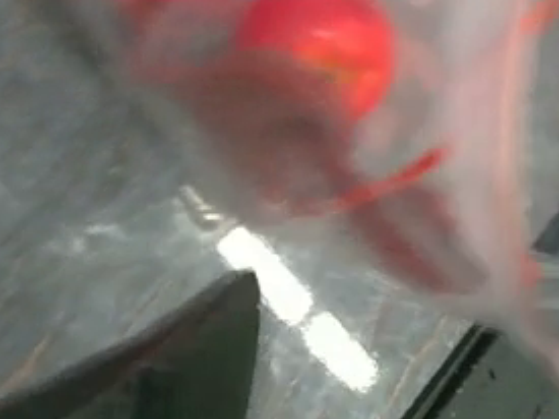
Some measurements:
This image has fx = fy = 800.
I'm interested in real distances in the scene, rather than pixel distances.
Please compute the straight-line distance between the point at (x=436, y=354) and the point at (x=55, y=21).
0.285 m

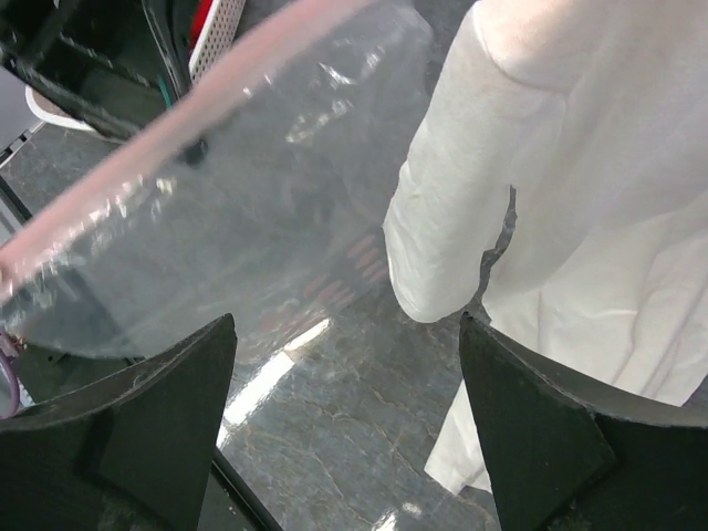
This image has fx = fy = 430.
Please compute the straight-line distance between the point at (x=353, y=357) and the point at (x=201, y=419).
0.372 m

